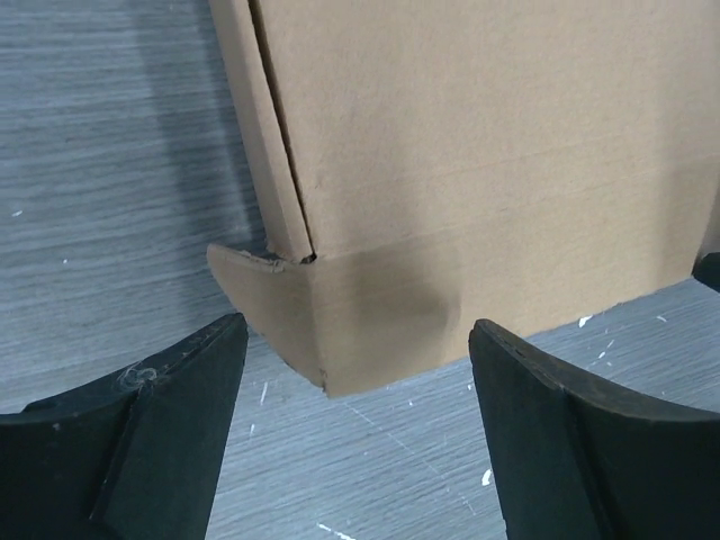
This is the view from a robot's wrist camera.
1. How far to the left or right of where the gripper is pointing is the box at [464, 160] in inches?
right by 1.4
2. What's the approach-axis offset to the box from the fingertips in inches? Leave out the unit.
1.4
